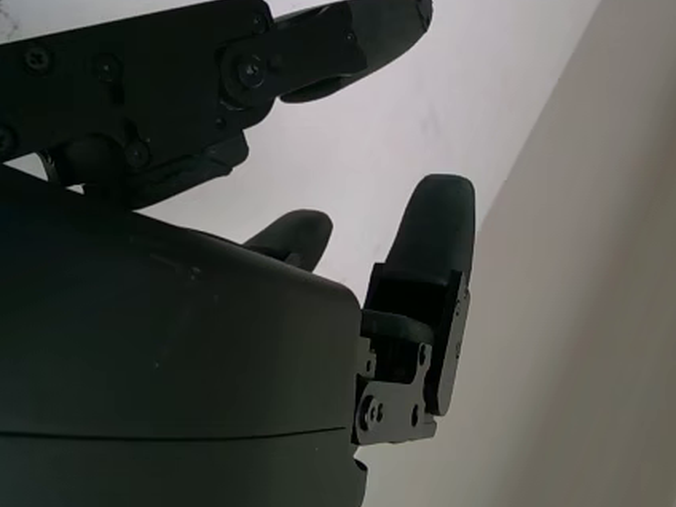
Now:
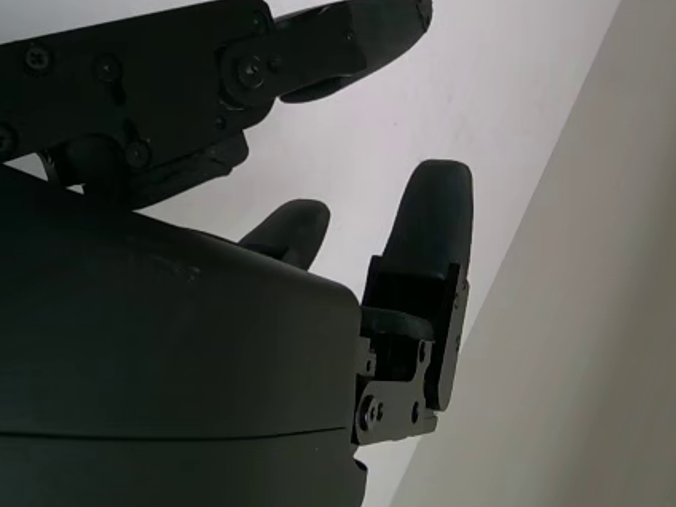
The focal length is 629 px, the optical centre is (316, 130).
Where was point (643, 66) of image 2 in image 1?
[616, 75]
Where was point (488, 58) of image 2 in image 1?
[460, 54]
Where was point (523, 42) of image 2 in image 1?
[496, 41]
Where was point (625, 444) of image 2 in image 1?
[577, 438]
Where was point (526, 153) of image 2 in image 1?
[495, 151]
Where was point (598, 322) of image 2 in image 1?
[559, 321]
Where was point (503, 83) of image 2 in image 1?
[474, 80]
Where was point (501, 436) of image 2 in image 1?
[458, 426]
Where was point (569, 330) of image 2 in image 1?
[530, 328]
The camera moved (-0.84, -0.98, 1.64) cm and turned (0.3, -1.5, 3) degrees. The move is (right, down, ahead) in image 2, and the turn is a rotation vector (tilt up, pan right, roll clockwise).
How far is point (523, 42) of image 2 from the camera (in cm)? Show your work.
Same point in image 1: (496, 41)
Lens distortion: small
With the camera's turn undone = (496, 41) rotated by (-0.3, 1.5, -3) degrees = (509, 34)
Disparity in x = 509 - 523 = -14 px
Pixels from centre = 509 - 316 = 193 px
Depth = (focal length * move right - pixels from centre * move ahead) / disparity = (629 * (-0.84) - 193 * 1.64) / (-14) = (-528.36 - 316.52) / (-14) = -844.88 / (-14) = 60.3 cm
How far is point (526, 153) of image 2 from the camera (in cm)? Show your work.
Same point in image 1: (495, 151)
Lens distortion: small
With the camera's turn undone = (495, 151) rotated by (-0.3, 1.5, -3) degrees = (514, 145)
Disparity in x = 514 - 526 = -12 px
Pixels from centre = 514 - 316 = 198 px
Depth = (focal length * move right - pixels from centre * move ahead) / disparity = (629 * (-0.84) - 198 * 1.64) / (-12) = (-528.36 - 324.72) / (-12) = -853.08 / (-12) = 71.1 cm
